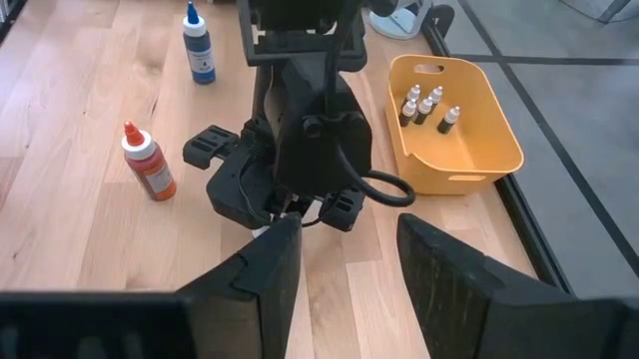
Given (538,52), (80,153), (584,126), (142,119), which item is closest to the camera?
(80,153)

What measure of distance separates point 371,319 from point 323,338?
5.6 cm

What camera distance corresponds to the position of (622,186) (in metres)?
1.64

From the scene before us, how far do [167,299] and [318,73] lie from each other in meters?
0.17

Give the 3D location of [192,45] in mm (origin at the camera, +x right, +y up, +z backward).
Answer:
(-173, 180, -440)

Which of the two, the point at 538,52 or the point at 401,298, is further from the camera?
the point at 538,52

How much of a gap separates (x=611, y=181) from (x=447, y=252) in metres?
2.15

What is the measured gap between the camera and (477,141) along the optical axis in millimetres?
471

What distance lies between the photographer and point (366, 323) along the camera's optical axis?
34.4 cm

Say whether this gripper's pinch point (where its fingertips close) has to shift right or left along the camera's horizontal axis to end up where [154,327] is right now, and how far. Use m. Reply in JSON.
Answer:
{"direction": "left", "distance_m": 0.029}

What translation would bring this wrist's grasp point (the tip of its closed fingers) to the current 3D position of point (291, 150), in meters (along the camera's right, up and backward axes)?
(-0.027, 0.034, -0.077)

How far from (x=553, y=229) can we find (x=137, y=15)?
1.71m

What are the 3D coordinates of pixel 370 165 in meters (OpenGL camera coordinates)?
(0.033, 0.008, -0.209)

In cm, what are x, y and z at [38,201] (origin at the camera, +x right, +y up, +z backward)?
(-31.8, -2.9, -36.3)

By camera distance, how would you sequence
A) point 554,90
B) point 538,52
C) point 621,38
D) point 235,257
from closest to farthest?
point 235,257 → point 554,90 → point 538,52 → point 621,38

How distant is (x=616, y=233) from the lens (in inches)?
57.91

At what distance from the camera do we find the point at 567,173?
1.64 m

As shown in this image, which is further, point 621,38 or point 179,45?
point 621,38

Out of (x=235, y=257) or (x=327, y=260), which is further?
(x=327, y=260)

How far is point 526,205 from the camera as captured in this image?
17.04 inches

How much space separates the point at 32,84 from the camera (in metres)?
0.45

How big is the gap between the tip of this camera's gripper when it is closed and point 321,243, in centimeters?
28.2

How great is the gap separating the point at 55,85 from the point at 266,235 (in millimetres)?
535

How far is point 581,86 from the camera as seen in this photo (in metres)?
2.08

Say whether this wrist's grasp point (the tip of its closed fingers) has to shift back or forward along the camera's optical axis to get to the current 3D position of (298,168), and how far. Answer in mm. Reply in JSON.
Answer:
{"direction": "forward", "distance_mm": 86}

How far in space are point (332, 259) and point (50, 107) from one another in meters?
0.43

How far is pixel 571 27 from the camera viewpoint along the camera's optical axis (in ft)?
8.14
